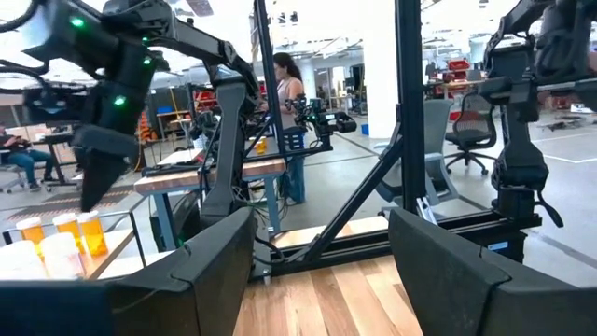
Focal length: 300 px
| camera range to the spot at x=480, y=164 | 11.5 feet |
| Euclidean distance the spot at x=365, y=76 to the spot at x=583, y=216 | 11.1 feet |
| 3D distance between the spot at x=138, y=310 and the spot at x=377, y=202 | 9.3 feet |
